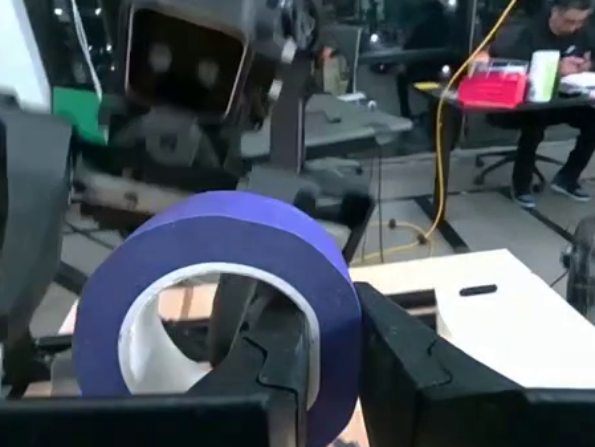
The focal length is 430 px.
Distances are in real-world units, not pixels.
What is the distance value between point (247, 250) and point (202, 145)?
0.338ft

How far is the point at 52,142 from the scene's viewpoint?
5.99 inches

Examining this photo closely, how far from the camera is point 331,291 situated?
3.32 inches

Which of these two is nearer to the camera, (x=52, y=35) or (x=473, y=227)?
(x=473, y=227)

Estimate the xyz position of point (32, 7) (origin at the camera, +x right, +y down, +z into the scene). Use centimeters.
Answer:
(-184.7, -150.4, 293.3)

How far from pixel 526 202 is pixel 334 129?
2.223 m

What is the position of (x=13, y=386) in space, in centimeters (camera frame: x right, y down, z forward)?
(-36.1, 20.7, 53.4)

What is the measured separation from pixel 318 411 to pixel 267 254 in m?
0.035

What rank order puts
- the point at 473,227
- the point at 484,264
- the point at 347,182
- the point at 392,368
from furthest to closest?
the point at 473,227 > the point at 484,264 > the point at 347,182 > the point at 392,368

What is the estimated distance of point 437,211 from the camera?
251.2 cm

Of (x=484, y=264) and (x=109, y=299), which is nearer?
(x=109, y=299)

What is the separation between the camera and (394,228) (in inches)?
101.82

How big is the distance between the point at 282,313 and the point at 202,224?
0.077ft

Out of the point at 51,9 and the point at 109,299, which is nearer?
the point at 109,299

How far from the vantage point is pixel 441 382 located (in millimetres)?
60

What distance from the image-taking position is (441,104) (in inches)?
87.40

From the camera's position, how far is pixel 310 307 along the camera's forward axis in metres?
0.084

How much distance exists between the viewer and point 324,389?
87mm

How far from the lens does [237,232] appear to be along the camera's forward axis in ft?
0.265

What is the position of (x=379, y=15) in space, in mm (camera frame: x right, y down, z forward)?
(641, -1626, 3350)

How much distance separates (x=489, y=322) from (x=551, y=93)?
1885 mm

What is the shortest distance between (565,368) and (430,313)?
18.5 centimetres

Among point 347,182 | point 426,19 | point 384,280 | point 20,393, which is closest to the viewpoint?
point 347,182
